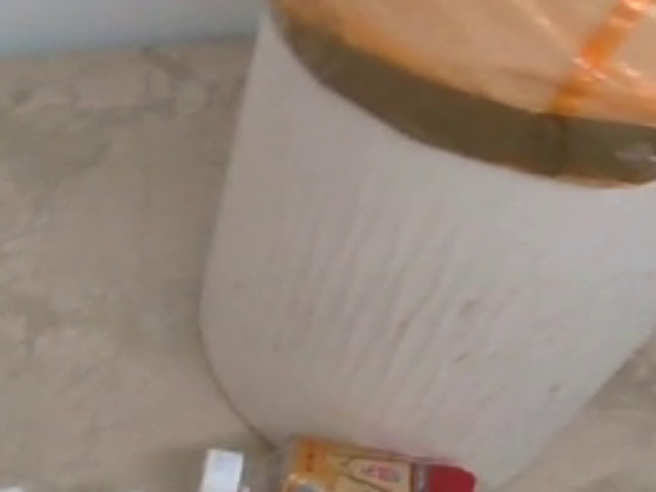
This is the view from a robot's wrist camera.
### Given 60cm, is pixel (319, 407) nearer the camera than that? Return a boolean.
True

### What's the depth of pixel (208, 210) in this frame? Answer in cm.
Approx. 63.0cm.

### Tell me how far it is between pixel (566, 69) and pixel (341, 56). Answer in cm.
Approx. 8.7cm.

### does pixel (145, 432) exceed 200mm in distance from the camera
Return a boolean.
True

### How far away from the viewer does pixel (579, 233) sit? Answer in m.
Approx. 0.365m.

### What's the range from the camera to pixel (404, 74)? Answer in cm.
Approx. 34.8cm.

